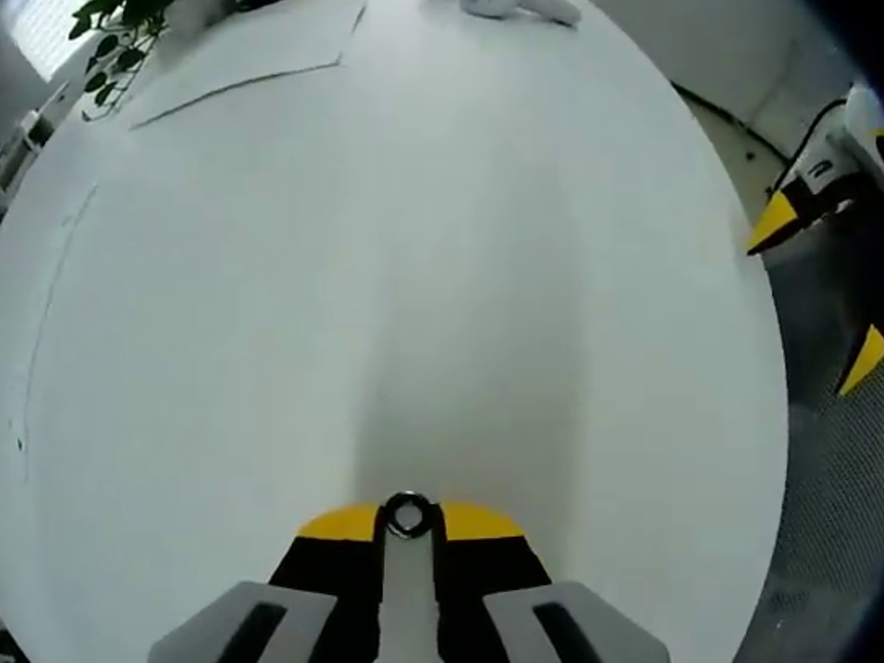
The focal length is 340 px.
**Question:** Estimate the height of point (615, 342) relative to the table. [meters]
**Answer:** It's 0.000 meters up.

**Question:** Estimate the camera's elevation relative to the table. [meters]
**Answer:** It's 0.134 meters up.

